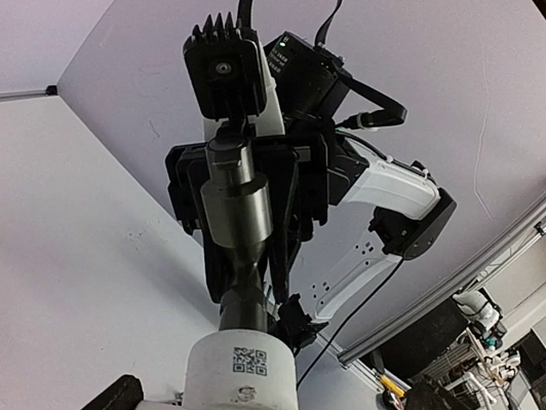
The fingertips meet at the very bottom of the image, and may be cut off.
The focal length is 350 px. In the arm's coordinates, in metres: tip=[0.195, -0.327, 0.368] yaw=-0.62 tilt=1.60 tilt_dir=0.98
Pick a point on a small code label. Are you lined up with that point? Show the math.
Small code label: pixel (247, 362)
Going straight down, the gripper lands at: (274, 397)
Offset right in the picture ≈ -0.011 m
Offset up in the picture ≈ 0.010 m
Picture right, in the arm's axes = (cos(yaw), sin(yaw)) = (cos(-0.62), sin(-0.62)) = (0.814, -0.581)
Picture up, in the arm's axes = (-sin(yaw), cos(yaw)) = (0.581, 0.814)
Move = offset right × picture right + offset up × picture up = -0.011 × (0.814, -0.581) + 0.010 × (0.581, 0.814) = (-0.003, 0.015) m
Goal = tip + move = (0.195, -0.327) + (-0.003, 0.015) = (0.192, -0.312) m
Distance to move = √((-0.003)² + 0.015²) = 0.015 m
Lined up (within 0.02 m)? 0.015 < 0.02, so yes
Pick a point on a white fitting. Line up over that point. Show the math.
White fitting: pixel (229, 403)
Going straight down, the gripper lands at: (274, 397)
Offset right in the picture ≈ -0.012 m
Offset up in the picture ≈ -0.005 m
Picture right, in the arm's axes = (cos(yaw), sin(yaw)) = (cos(-0.62), sin(-0.62)) = (0.814, -0.581)
Picture up, in the arm's axes = (-sin(yaw), cos(yaw)) = (0.581, 0.814)
Move = offset right × picture right + offset up × picture up = -0.012 × (0.814, -0.581) + (-0.005) × (0.581, 0.814) = (-0.013, 0.003) m
Goal = tip + move = (0.195, -0.327) + (-0.013, 0.003) = (0.182, -0.324) m
Distance to move = √((-0.013)² + 0.003²) = 0.013 m
Lined up before moving (within 0.02 m)? 0.013 < 0.02, so yes
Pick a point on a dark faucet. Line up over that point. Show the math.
Dark faucet: pixel (239, 214)
Going straight down, the gripper lands at: (274, 397)
Offset right in the picture ≈ -0.033 m
Offset up in the picture ≈ 0.065 m
Picture right, in the arm's axes = (cos(yaw), sin(yaw)) = (cos(-0.62), sin(-0.62)) = (0.814, -0.581)
Picture up, in the arm's axes = (-sin(yaw), cos(yaw)) = (0.581, 0.814)
Move = offset right × picture right + offset up × picture up = -0.033 × (0.814, -0.581) + 0.065 × (0.581, 0.814) = (0.011, 0.072) m
Goal = tip + move = (0.195, -0.327) + (0.011, 0.072) = (0.206, -0.255) m
Distance to move = √(0.011² + 0.072²) = 0.073 m
Lined up before moving (within 0.02 m)? 0.073 ≥ 0.02, so no
